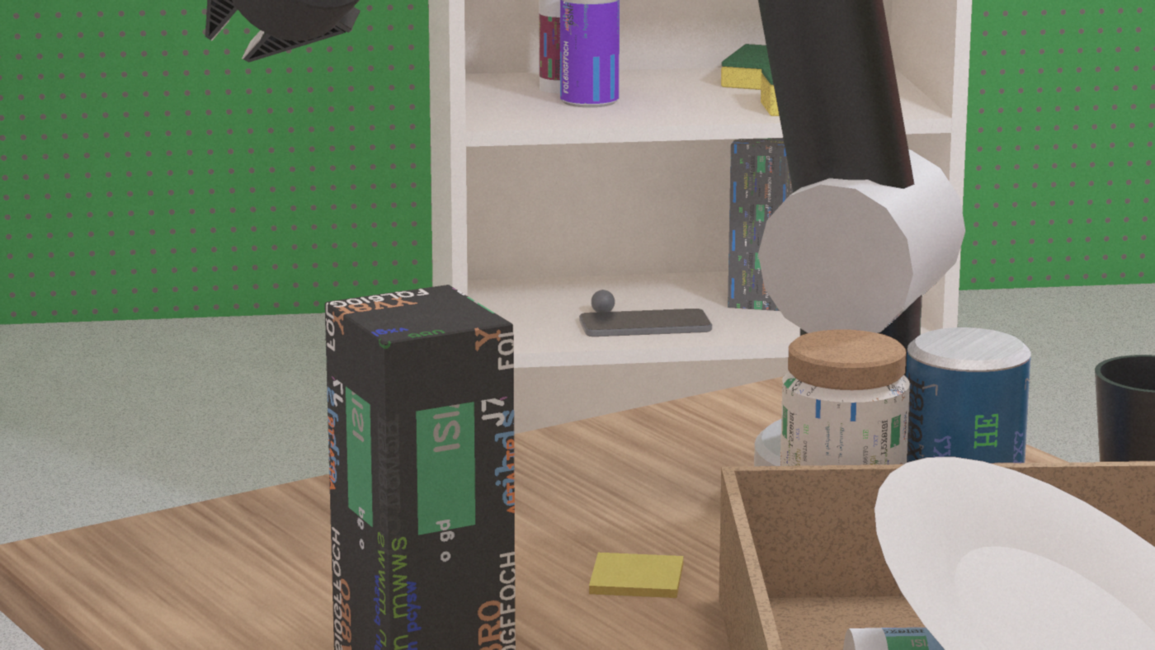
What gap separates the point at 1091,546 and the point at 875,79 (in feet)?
1.027

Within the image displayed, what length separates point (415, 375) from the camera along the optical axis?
50.42 inches

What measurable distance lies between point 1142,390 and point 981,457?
10.4 cm

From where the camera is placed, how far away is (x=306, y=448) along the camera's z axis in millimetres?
3519

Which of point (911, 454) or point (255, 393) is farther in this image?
point (255, 393)

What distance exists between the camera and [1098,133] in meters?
4.147

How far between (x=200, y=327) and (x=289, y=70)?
396 mm

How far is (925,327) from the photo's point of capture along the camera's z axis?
3.121 metres

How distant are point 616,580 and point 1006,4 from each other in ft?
8.978

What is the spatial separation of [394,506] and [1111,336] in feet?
9.227

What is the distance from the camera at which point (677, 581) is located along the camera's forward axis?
4.823ft

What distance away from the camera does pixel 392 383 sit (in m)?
1.276

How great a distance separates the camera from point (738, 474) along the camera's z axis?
143.3 cm

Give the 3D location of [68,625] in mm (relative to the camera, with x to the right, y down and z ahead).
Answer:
(-264, 156, 1430)

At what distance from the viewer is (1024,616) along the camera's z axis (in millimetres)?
1256

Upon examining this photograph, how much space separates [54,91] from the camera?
154.62 inches

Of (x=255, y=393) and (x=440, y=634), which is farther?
(x=255, y=393)

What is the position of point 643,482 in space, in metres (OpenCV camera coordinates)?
(0.039, 0.093, 1.628)

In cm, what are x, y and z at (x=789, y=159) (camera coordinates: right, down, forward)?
(11.9, -9.3, 154.1)

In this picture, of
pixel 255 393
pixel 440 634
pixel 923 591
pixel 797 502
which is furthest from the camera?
pixel 255 393

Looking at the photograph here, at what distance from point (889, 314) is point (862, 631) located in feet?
0.922

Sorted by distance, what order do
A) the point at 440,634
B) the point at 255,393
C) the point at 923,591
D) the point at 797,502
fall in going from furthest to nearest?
the point at 255,393 → the point at 797,502 → the point at 440,634 → the point at 923,591
